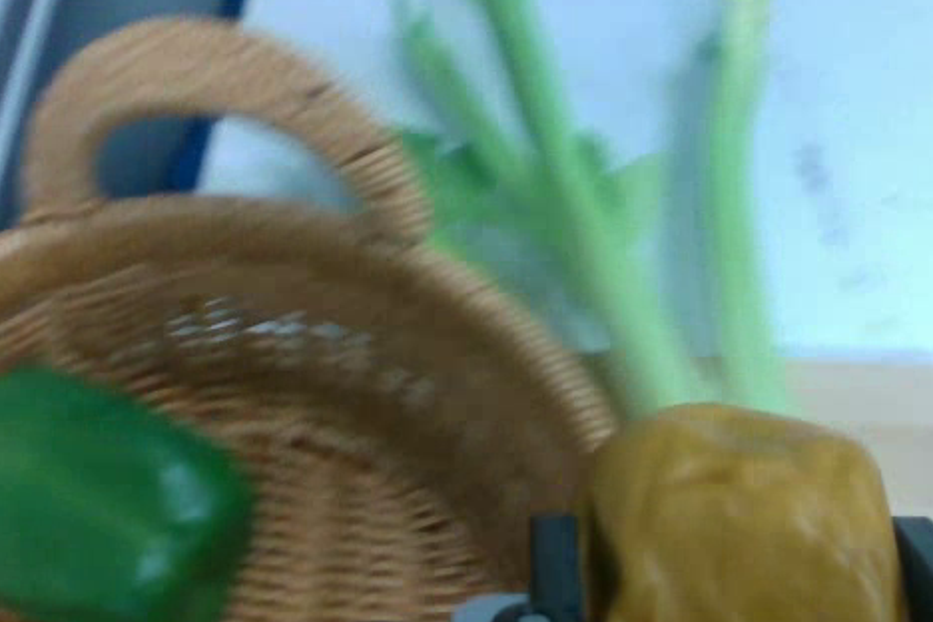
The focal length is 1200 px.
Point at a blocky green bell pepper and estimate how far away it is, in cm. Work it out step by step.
Position in the image: (78, 505)
Endpoints: (39, 621), (134, 402)
Size in the image = √((134 - 39)² + (621 - 402)²) = 239 px
Actual size ≈ 5.8 cm
Depth = focal length × actual size / size in the image = 1200 × 5.8 / 239 = 29.1 cm
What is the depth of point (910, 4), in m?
0.408
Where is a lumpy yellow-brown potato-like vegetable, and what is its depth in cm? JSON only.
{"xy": [752, 575], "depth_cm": 15.7}
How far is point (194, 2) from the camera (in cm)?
46.4
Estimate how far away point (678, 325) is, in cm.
36.6
